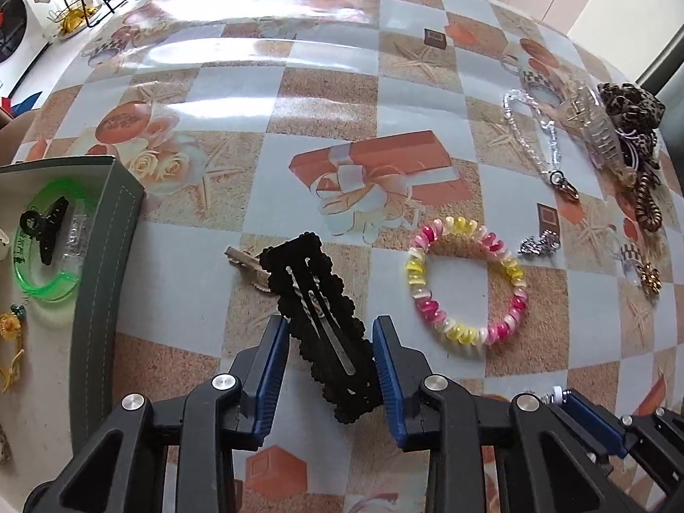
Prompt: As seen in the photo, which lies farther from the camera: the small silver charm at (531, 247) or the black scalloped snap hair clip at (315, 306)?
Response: My answer is the small silver charm.

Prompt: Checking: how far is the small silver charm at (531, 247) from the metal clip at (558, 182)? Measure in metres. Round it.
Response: Approximately 0.06 meters.

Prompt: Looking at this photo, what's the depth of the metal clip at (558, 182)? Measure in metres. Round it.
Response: 0.17 meters or so.

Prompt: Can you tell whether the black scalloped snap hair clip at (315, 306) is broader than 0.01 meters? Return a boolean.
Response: True

